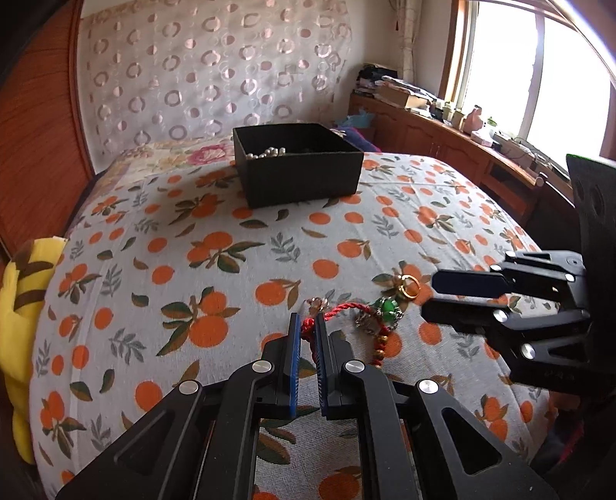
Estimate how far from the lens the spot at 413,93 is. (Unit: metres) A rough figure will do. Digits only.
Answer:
1.27
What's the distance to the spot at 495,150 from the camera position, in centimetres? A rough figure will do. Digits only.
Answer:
103
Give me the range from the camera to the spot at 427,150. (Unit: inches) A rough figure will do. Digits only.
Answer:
53
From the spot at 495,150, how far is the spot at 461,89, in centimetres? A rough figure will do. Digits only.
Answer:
78
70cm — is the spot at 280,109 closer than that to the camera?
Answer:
no
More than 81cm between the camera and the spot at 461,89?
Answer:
yes
